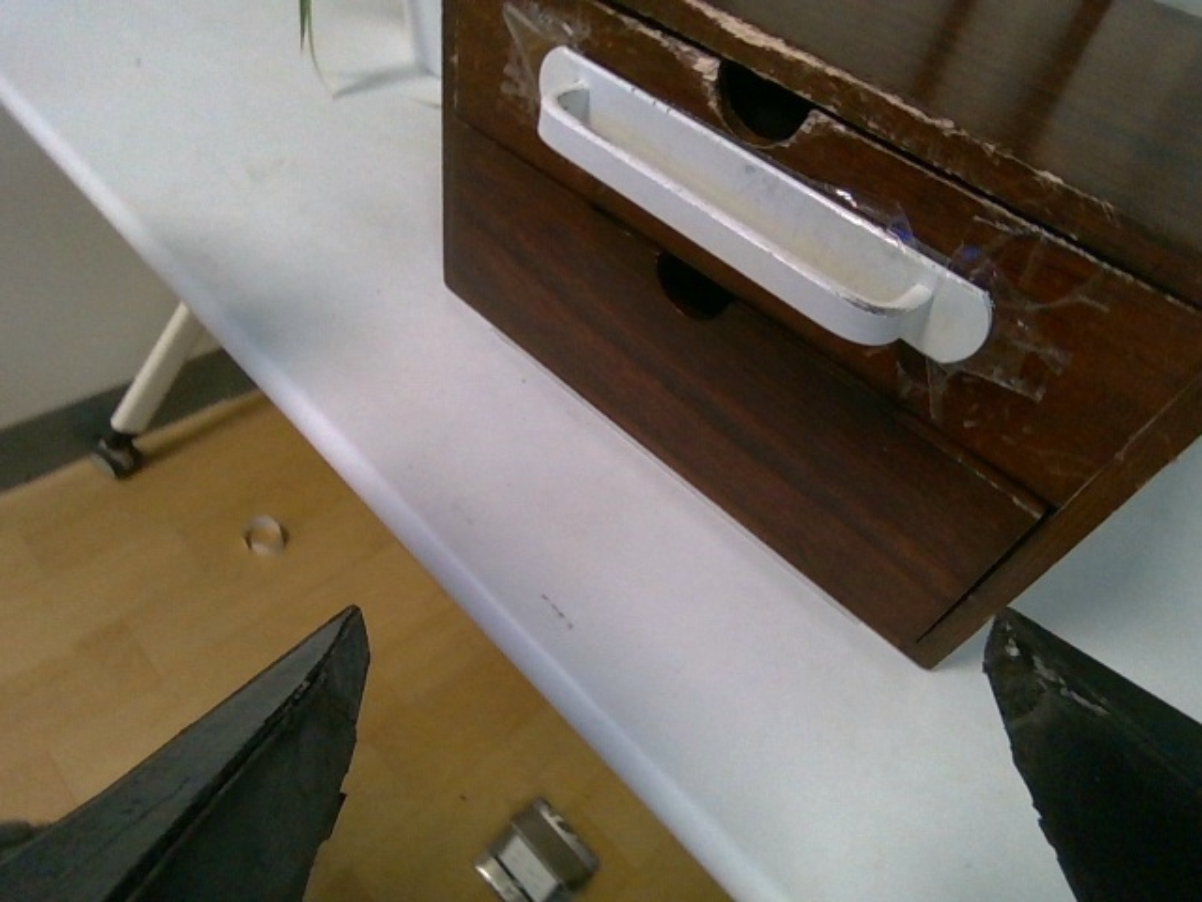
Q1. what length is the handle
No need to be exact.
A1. Approx. 18cm.

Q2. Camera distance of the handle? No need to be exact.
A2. Approx. 27cm.

